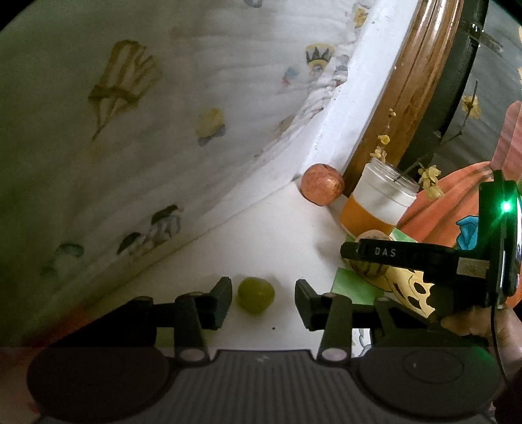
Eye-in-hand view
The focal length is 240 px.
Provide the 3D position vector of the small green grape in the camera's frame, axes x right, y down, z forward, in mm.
(-4, 45, 157)
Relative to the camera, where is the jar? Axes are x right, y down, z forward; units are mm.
(146, -31, 276)
